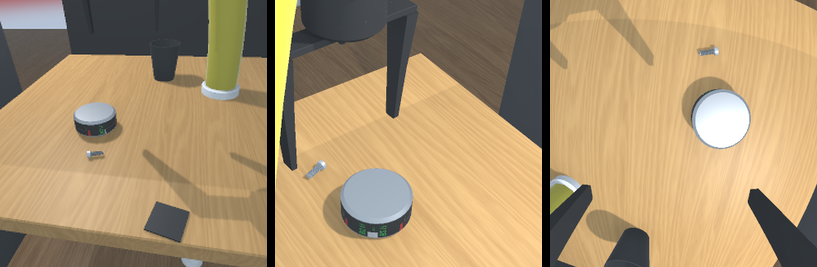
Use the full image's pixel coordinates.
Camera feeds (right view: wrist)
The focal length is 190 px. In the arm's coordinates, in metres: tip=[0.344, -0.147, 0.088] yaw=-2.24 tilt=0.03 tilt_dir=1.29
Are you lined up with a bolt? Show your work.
Bolt: at (709, 51)
Going straight down, the gripper lands at: (675, 132)
Gap right in the image: about 0.046 m
Gap up in the image: about 0.123 m
Image right, in the arm's axes = (cos(yaw), sin(yaw)) = (cos(-2.24), sin(-2.24)) = (-0.620, -0.784)
Image up, in the arm's axes = (-sin(yaw), cos(yaw)) = (0.784, -0.620)
Move = gap right * image right + gap up * image up = 0.046 * (-0.620, -0.784) + 0.123 * (0.784, -0.620) = (0.068, -0.112) m
Goal = tip + move = (0.344, -0.147) + (0.068, -0.112) = (0.412, -0.259) m
Distance to move = sqrt(0.068^2 + (-0.112)^2) = 0.131 m
Lined up (within 0.02 m)? 0.131 >= 0.02, so no
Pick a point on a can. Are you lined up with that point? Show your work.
Can: at (720, 118)
Going straight down, the gripper lands at: (675, 132)
Gap right in the image: about 0.061 m
Gap up in the image: about 0.029 m
Image right, in the arm's axes = (cos(yaw), sin(yaw)) = (cos(-2.24), sin(-2.24)) = (-0.620, -0.784)
Image up, in the arm's axes = (-sin(yaw), cos(yaw)) = (0.784, -0.620)
Move = gap right * image right + gap up * image up = 0.061 * (-0.620, -0.784) + 0.029 * (0.784, -0.620) = (-0.015, -0.066) m
Goal = tip + move = (0.344, -0.147) + (-0.015, -0.066) = (0.329, -0.213) m
Distance to move = sqrt((-0.015)^2 + (-0.066)^2) = 0.068 m
Lined up (within 0.02 m)? 0.068 >= 0.02, so no
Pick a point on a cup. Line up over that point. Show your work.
Cup: at (631, 252)
Going straight down, the gripper lands at: (675, 132)
Gap right in the image: about -0.067 m
Gap up in the image: about -0.194 m
Image right, in the arm's axes = (cos(yaw), sin(yaw)) = (cos(-2.24), sin(-2.24)) = (-0.620, -0.784)
Image up, in the arm's axes = (-sin(yaw), cos(yaw)) = (0.784, -0.620)
Move = gap right * image right + gap up * image up = -0.067 * (-0.620, -0.784) + (-0.194) * (0.784, -0.620) = (-0.111, 0.173) m
Goal = tip + move = (0.344, -0.147) + (-0.111, 0.173) = (0.233, 0.026) m
Distance to move = sqrt((-0.111)^2 + 0.173^2) = 0.206 m
Lined up before the move (within 0.02 m)? 0.206 >= 0.02, so no
